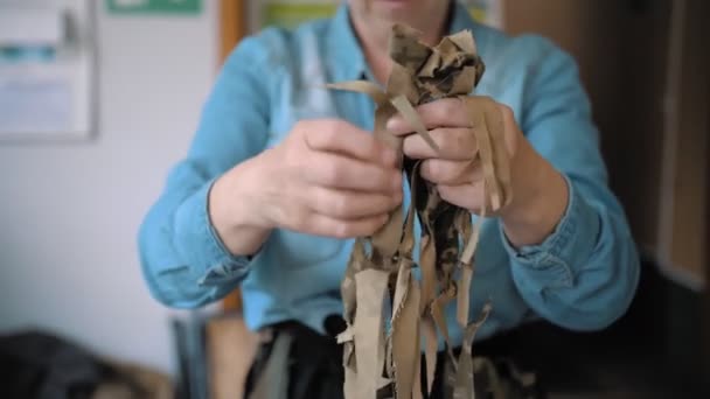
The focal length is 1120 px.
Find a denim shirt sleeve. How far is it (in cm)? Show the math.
Position in the image: (591, 214)
Edge pixels: (547, 41), (589, 328)
Size in pixels = sqrt((589 - 547)**2 + (328 - 41)**2) = 290 px
Physical size ~ 34.0 cm
Depth = focal length * physical size / size in pixels = 1120 * 34.0 / 290 = 131.3 cm
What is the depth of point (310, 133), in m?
1.07
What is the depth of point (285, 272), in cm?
141.5
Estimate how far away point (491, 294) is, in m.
1.39
